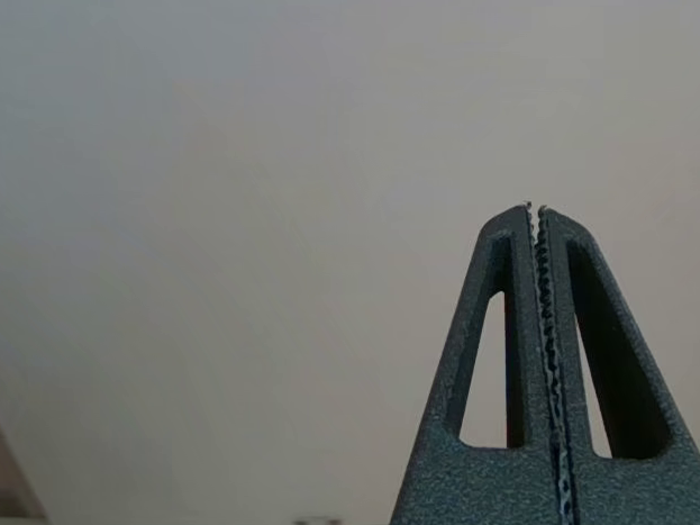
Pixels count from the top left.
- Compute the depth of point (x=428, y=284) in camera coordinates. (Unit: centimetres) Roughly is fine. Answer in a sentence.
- The camera is separated from point (x=428, y=284) by 69 centimetres.
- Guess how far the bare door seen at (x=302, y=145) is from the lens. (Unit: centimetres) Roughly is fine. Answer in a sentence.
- Measured from the camera, the bare door seen at (x=302, y=145) is 62 centimetres away.
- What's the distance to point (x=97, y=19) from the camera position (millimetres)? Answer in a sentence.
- The camera is separated from point (x=97, y=19) by 575 millimetres.
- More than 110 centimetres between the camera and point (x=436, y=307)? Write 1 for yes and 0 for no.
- 0
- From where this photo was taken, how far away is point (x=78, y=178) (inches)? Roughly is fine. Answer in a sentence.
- The distance between the lens and point (x=78, y=178) is 26 inches.
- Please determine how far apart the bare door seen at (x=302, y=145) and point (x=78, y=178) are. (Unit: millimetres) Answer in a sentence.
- The vector from the bare door seen at (x=302, y=145) to point (x=78, y=178) has a length of 198 millimetres.
